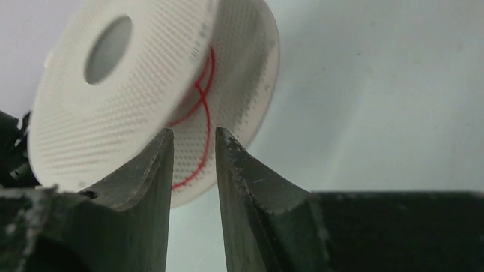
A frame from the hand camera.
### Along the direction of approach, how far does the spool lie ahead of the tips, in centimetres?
5.5

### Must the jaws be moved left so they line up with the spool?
yes

